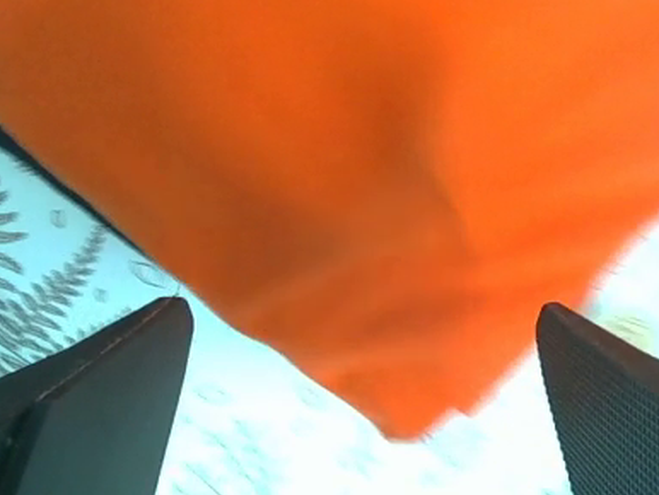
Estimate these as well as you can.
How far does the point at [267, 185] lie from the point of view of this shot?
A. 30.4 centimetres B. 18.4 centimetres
B. 18.4 centimetres
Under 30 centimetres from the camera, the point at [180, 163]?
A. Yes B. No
A. Yes
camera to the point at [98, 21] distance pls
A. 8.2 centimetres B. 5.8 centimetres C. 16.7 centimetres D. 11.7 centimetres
C. 16.7 centimetres
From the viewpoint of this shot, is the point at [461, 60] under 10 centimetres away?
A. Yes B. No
B. No
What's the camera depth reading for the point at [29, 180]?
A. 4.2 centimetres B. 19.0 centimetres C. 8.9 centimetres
B. 19.0 centimetres
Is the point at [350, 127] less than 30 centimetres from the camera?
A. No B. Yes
B. Yes
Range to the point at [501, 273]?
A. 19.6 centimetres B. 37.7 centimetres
A. 19.6 centimetres
